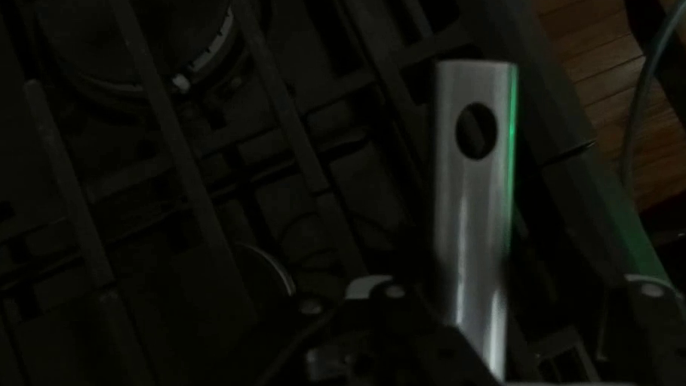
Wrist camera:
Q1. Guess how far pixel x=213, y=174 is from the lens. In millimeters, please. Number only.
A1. 313

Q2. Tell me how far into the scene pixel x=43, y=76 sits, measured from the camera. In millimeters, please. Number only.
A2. 336

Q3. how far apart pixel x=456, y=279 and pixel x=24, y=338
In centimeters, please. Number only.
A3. 22.3

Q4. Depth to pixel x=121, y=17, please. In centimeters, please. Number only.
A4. 26.7

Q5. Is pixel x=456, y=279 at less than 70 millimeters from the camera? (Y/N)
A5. N

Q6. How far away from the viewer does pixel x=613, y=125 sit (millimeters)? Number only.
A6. 1132

